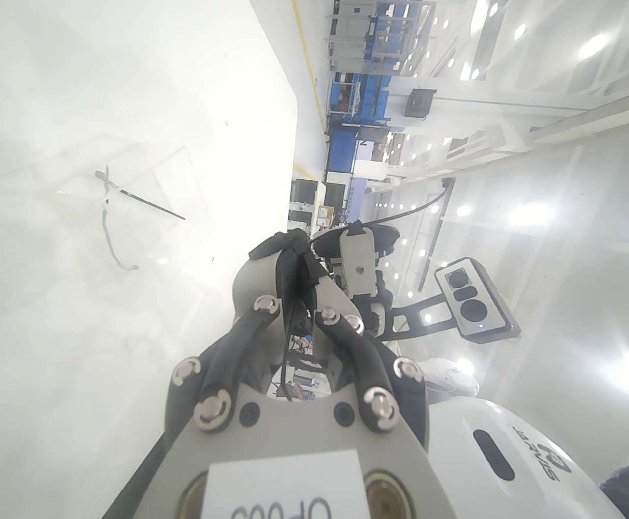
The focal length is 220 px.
Question: Of point x=293, y=137 and point x=483, y=373, which has the smaller depth?
Answer: Point x=293, y=137.

Question: Of point x=537, y=386 and point x=446, y=213, which lies nearer to the camera?
Answer: Point x=537, y=386.

Question: Guess how far point x=484, y=171 is from the lens. Measure in m.
Answer: 4.79m.

Question: Does point x=494, y=116 fall at a range of less than 8.7m from the camera?
Answer: Yes.

